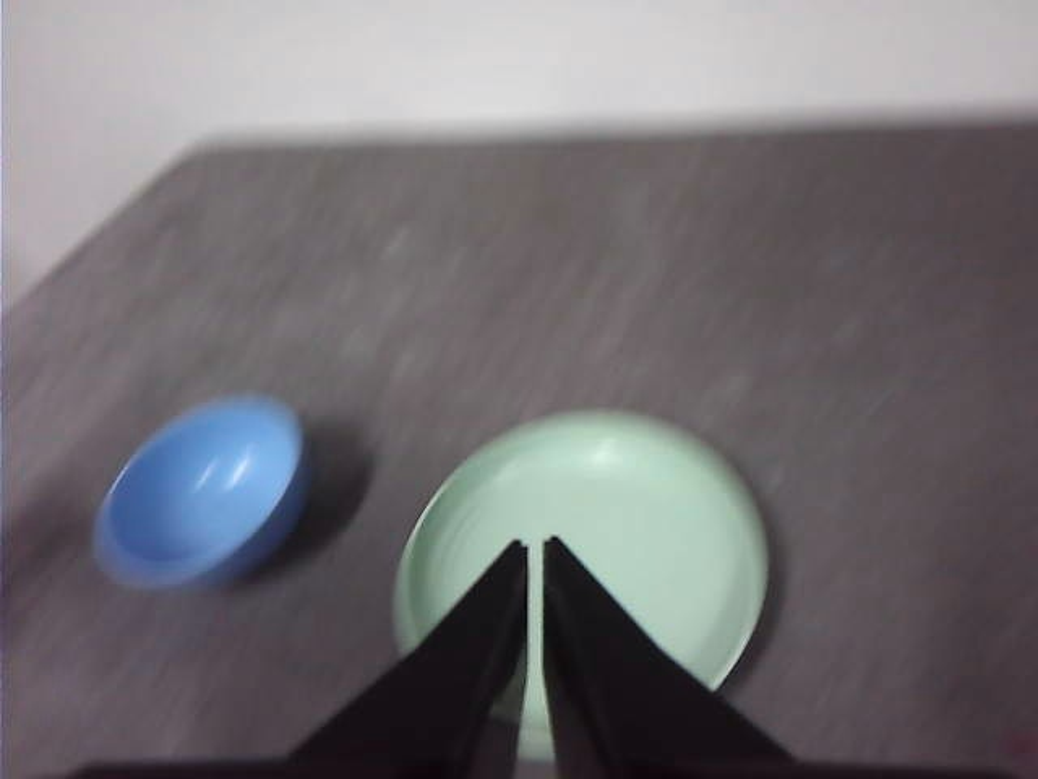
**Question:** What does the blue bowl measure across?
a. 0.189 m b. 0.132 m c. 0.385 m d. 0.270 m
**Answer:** b

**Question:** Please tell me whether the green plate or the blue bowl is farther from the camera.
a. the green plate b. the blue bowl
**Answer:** b

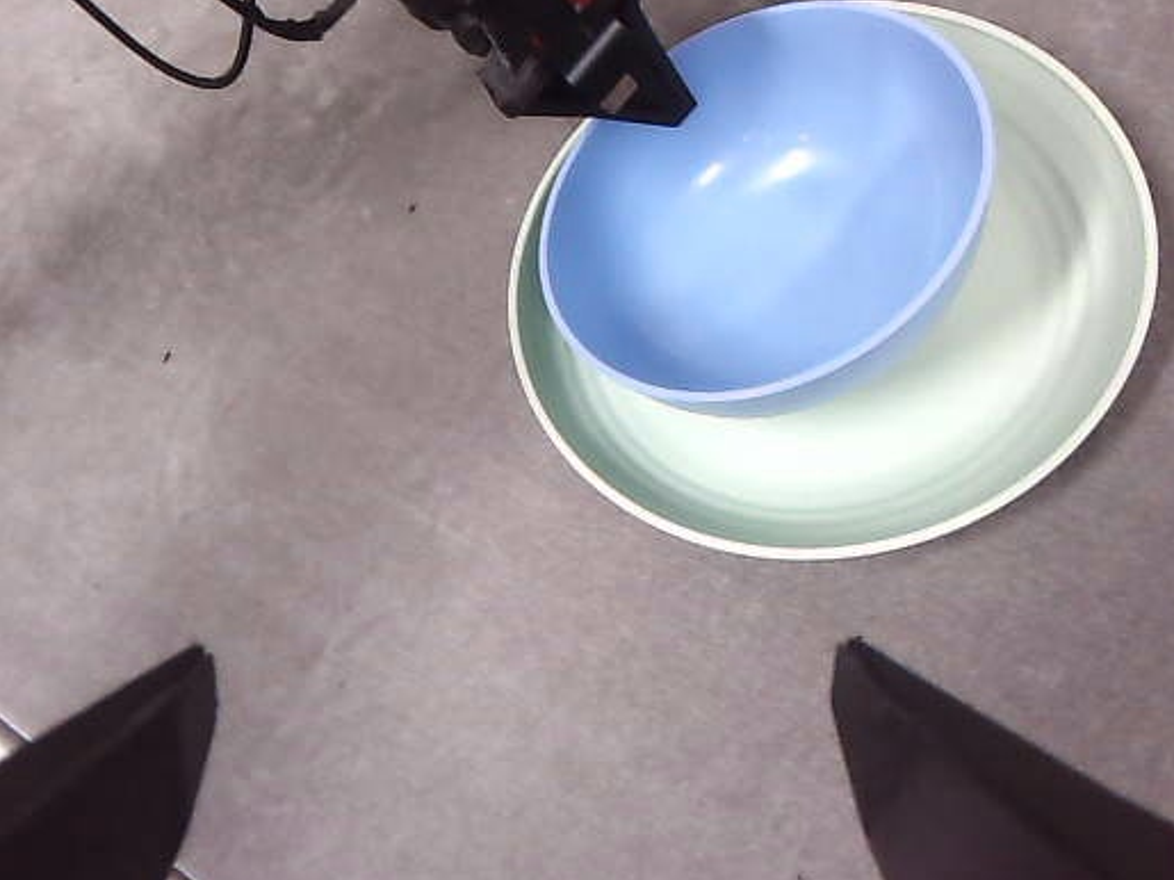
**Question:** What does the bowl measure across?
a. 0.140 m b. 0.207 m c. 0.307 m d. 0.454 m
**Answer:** a

